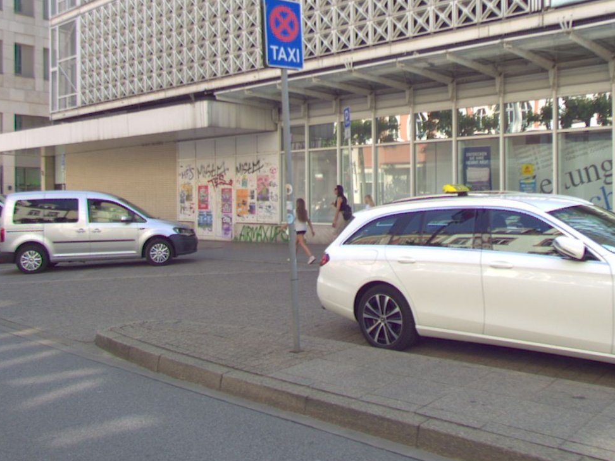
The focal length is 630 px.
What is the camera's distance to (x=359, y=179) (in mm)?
20624

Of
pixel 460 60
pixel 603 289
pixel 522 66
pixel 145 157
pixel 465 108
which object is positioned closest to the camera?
pixel 603 289

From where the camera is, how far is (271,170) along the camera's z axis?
2031cm

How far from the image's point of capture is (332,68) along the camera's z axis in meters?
17.2

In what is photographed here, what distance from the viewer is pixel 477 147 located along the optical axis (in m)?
15.3

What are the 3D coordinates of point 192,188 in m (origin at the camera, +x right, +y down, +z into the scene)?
(-4.19, -1.49, 23.38)

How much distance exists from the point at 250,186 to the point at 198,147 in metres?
3.14

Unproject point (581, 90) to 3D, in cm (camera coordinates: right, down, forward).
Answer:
(598, -295, 1329)

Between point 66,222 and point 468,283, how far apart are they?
37.0ft

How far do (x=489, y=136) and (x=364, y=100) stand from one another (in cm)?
412

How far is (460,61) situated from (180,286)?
8.80m

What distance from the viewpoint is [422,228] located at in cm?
613

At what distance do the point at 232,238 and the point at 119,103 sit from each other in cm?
763

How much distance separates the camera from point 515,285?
17.1ft

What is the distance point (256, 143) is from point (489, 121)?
7.92 m

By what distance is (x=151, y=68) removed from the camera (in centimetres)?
2327

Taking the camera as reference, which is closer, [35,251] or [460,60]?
[460,60]

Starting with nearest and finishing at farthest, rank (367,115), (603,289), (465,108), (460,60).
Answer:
(603,289)
(460,60)
(465,108)
(367,115)

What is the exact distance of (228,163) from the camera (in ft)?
71.6

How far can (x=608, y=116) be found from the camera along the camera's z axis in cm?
1528

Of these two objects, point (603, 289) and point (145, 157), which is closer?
point (603, 289)

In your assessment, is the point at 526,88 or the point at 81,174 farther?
the point at 81,174

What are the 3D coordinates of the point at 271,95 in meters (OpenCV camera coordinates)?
(-1.02, -3.77, 18.04)
